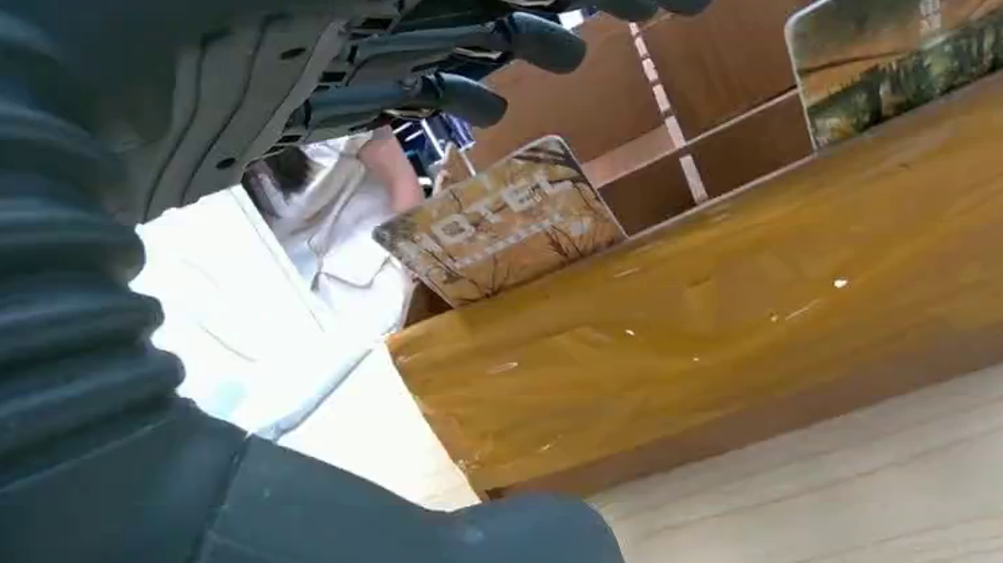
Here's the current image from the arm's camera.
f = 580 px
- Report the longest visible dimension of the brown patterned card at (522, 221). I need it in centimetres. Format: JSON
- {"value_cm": 5.4}
